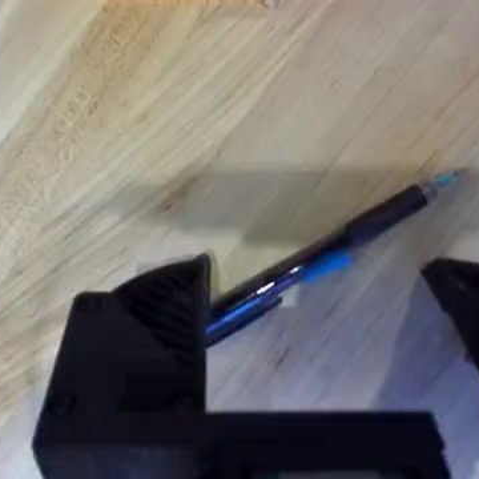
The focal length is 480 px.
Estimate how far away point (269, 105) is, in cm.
22.2
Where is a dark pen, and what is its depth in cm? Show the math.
Pixel: (254, 298)
Edge pixels: (324, 238), (341, 268)
Span in pixels = √((341 - 324)² + (268 - 238)²) = 34 px
Physical span ≈ 1.5 cm
Depth = focal length · physical span / span in pixels = 480 · 1.5 / 34 = 21.2 cm
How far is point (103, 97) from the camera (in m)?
0.23
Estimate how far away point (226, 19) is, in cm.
22.7
